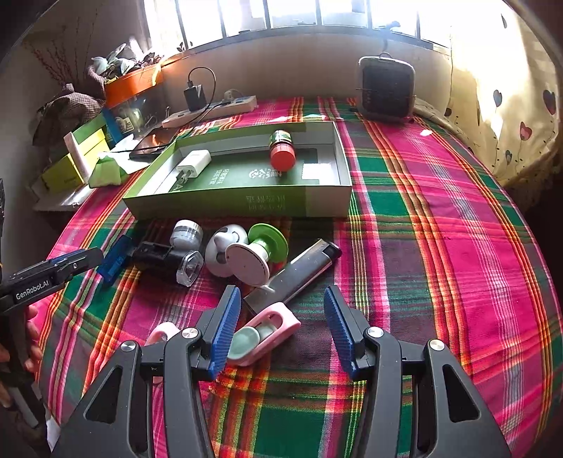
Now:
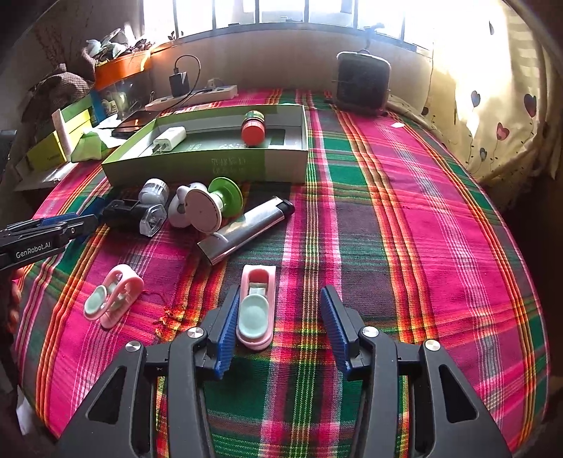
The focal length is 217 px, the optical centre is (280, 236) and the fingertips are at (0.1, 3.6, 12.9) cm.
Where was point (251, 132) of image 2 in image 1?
[283, 158]
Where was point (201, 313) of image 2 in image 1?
[255, 369]
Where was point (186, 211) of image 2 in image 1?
[227, 262]
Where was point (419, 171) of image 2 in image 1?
[455, 190]
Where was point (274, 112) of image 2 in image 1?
[302, 130]
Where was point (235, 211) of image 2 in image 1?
[280, 259]
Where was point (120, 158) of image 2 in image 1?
[143, 191]
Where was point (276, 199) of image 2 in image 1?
[321, 243]
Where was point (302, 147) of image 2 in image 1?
[338, 172]
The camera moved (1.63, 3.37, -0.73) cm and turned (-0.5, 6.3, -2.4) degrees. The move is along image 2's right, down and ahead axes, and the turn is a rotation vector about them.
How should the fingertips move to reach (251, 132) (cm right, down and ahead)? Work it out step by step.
Match in image 1: (283, 158)
Lens distortion: too large to triangulate
Estimated depth: about 23.1 cm
Right of the camera: about -3.3 cm
Down from the camera: about -12.1 cm
From the fingertips = (right, down, depth) - fingertips = (-3.3, -12.1, 23.1) - (0.1, 3.6, 12.9) = (-3.4, -15.7, 10.2) cm
Between the fingers? no
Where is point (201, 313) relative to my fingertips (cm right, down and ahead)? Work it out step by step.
Match in image 1: (255, 369)
Lens distortion: too large to triangulate
Estimated depth: about 11.9 cm
Right of the camera: about -4.8 cm
Down from the camera: about 4.6 cm
From the fingertips = (right, down, depth) - fingertips = (-4.8, 4.6, 11.9) - (0.1, 3.6, 12.9) = (-4.9, 1.0, -1.0) cm
Between the fingers? maybe
